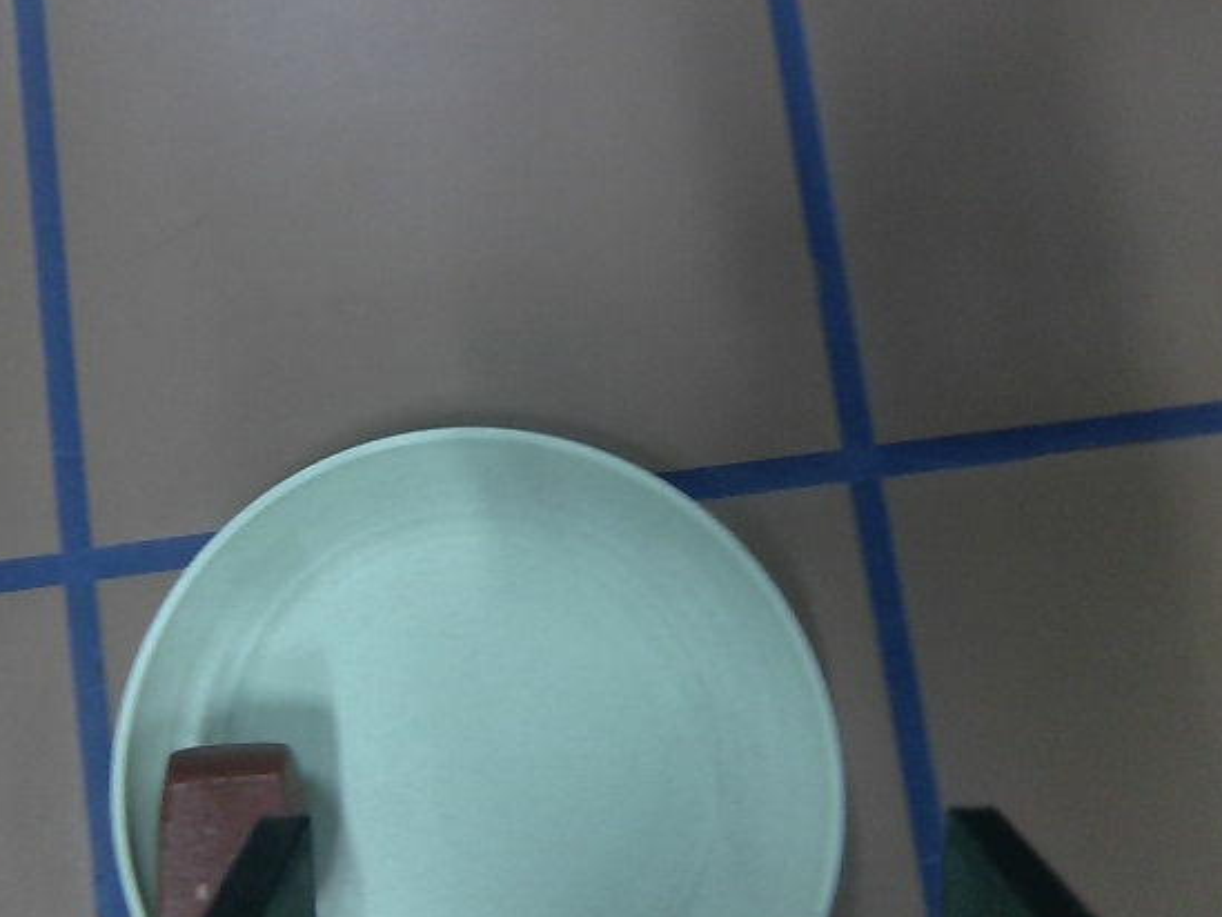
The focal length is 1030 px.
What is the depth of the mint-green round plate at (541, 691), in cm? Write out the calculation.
Physical size ~ 19.6 cm
Edges: (121, 713), (831, 713)
Apparent size = 831 - 121 = 710 px
Depth = focal length * physical size / apparent size = 1030 * 19.6 / 710 = 28.4 cm
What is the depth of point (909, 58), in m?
0.320
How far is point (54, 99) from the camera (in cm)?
32.7
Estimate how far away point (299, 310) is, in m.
0.319
